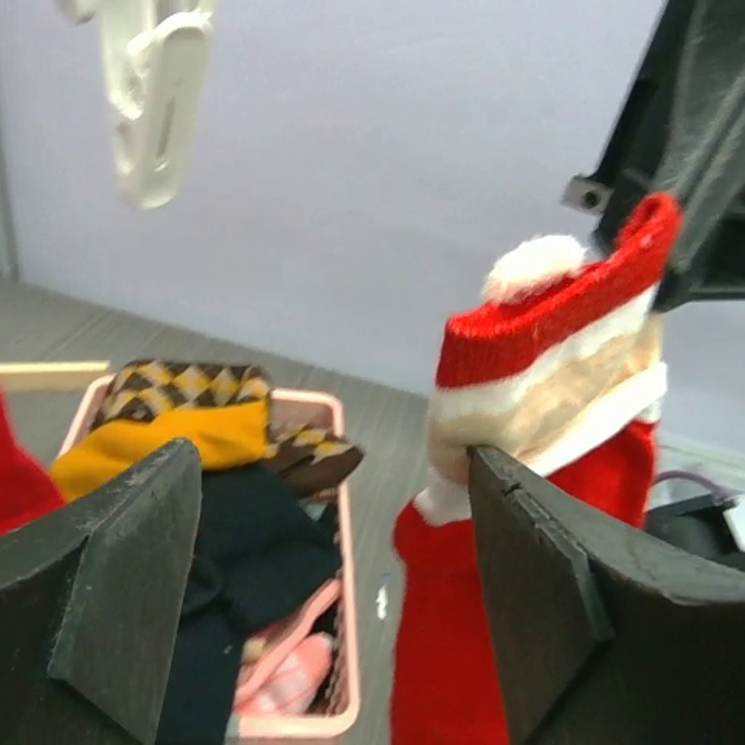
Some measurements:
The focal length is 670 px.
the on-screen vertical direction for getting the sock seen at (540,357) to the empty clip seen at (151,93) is up
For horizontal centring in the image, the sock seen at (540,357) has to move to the left.
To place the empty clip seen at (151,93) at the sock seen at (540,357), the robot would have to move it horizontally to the right in the image.
